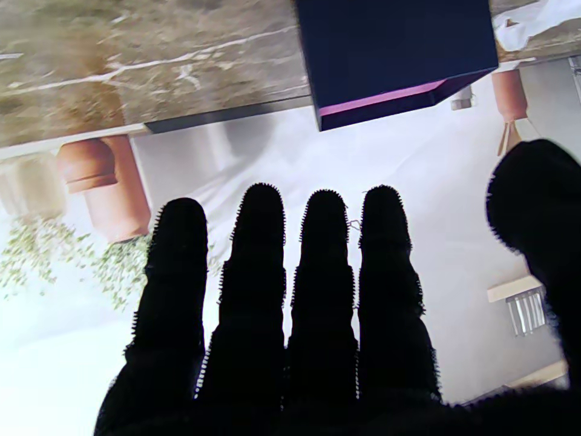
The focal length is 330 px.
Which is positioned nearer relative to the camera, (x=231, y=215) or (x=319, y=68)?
(x=319, y=68)

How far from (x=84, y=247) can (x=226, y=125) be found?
0.29m

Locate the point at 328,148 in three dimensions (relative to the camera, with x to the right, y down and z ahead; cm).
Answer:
(7.0, -12.6, 58.9)

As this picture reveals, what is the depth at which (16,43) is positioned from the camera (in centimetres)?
21.6

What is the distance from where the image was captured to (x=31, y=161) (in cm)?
51.2

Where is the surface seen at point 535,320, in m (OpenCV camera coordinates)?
(0.507, 0.211, 0.640)

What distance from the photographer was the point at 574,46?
20.41 inches

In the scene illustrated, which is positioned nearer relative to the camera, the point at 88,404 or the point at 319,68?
the point at 319,68

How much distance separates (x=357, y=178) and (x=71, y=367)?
56.1cm

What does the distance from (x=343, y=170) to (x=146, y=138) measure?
0.33 metres

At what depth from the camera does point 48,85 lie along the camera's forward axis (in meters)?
0.29

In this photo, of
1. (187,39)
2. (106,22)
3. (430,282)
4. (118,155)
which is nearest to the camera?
(106,22)

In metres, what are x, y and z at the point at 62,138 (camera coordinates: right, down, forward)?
(-0.325, -0.113, 0.499)

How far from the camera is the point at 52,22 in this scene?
0.660 feet

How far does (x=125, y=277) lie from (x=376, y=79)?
1.610 ft

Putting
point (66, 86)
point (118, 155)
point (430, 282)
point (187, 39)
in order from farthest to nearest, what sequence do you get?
point (430, 282) > point (118, 155) > point (66, 86) > point (187, 39)

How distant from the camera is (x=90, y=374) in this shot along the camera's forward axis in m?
0.55

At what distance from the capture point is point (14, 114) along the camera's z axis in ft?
1.10

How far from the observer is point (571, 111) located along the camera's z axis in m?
0.64

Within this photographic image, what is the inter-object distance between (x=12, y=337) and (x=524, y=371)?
0.92 meters

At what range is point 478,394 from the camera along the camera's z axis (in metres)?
0.63

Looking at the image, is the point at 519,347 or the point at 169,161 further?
the point at 519,347

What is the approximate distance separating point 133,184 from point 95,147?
74mm
